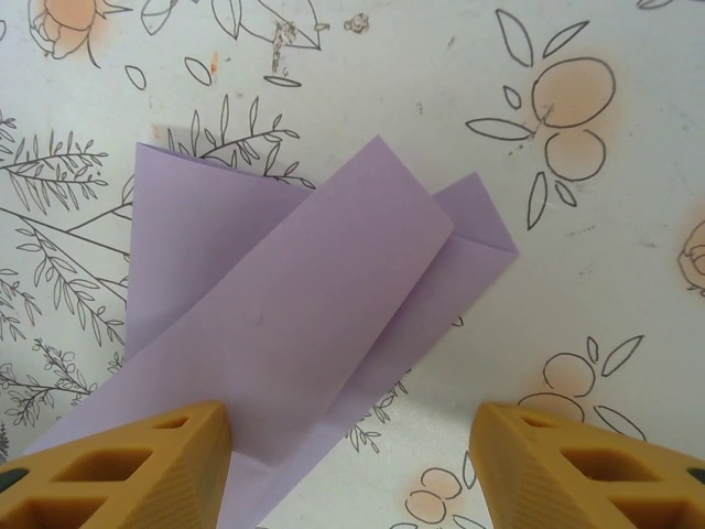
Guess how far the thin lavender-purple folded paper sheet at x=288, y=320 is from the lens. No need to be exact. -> 9 cm
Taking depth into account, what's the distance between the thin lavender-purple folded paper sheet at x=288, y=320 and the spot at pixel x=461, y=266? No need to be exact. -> 4 cm
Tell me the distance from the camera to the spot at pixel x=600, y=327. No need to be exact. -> 8 cm
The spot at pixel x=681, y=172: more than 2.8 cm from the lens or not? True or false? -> True
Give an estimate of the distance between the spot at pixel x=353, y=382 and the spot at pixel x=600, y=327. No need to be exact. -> 5 cm
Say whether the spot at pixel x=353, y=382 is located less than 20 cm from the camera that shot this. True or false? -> True
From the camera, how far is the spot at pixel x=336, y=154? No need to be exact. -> 9 cm
